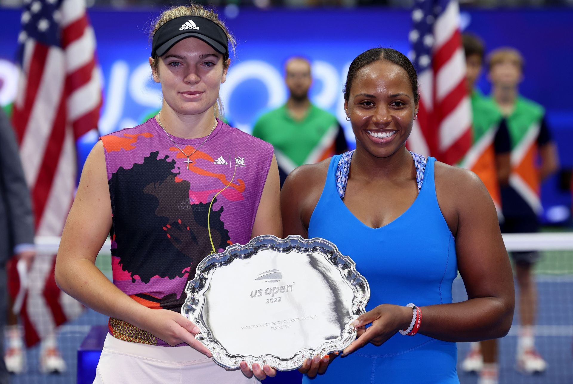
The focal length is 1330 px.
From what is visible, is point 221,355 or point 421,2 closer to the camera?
point 221,355

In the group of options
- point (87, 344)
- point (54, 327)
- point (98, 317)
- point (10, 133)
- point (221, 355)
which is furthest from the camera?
point (98, 317)

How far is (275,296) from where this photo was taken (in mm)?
4141

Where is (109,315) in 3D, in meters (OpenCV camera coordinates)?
(-0.53, 0.37, 3.99)

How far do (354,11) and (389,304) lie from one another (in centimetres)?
1806

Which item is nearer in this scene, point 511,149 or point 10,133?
point 10,133

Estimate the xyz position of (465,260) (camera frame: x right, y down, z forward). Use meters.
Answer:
(0.59, 0.23, 4.38)

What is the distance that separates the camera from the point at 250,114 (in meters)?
20.8

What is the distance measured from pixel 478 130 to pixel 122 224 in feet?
25.8

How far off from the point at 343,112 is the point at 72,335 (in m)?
8.67

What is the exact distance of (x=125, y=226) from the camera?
4062mm

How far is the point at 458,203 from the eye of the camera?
4332 millimetres

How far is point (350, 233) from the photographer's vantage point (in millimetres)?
4340

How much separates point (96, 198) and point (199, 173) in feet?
1.11

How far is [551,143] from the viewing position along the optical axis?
12641 mm

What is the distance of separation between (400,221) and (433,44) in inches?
281

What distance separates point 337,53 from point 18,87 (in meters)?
10.5

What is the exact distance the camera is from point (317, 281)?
4.21m

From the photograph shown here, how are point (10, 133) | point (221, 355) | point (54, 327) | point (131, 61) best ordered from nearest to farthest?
point (221, 355), point (10, 133), point (54, 327), point (131, 61)

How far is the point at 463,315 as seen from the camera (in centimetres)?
425

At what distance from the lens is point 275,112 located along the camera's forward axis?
12758mm

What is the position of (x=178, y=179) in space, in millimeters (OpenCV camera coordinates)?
(-330, -39, 4098)
